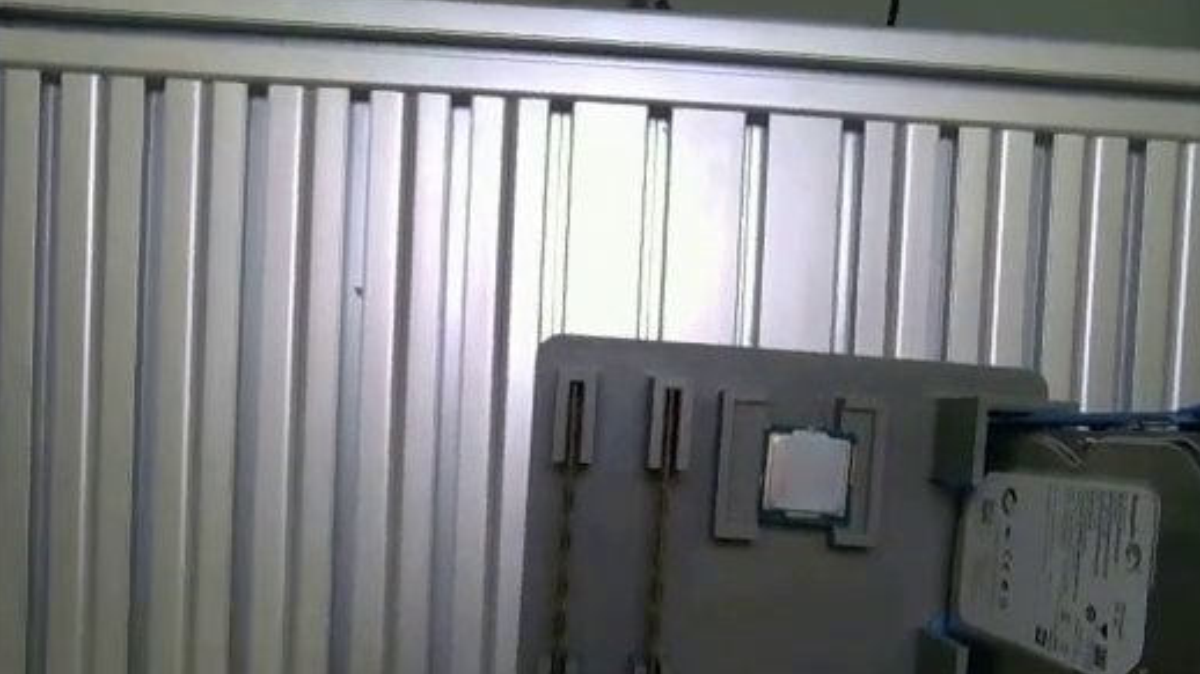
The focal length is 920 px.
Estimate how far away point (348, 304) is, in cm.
36.1
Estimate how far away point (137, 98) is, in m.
0.354
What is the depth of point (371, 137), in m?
0.359
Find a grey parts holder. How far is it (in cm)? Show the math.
Location: (784, 617)
Edges: (525, 580), (944, 606)
Span in the image = √((944 − 525)² + (606 − 580)²) = 420 px
Real span ≈ 16.8 cm
Distance = focal length × real span / span in the image = 920 × 16.8 / 420 = 36.8 cm
